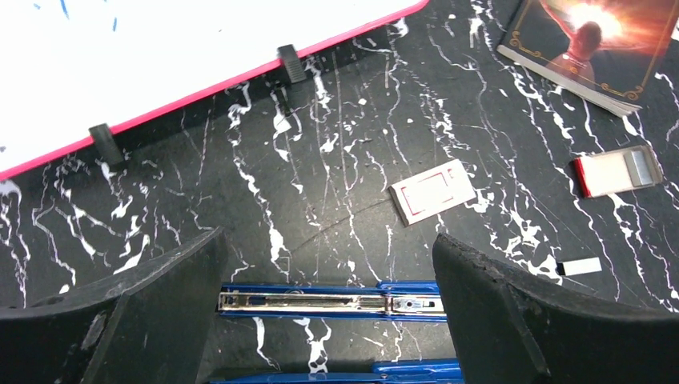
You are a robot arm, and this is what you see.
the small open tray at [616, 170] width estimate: 1.6 inches
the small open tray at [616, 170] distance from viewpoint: 13.1 inches
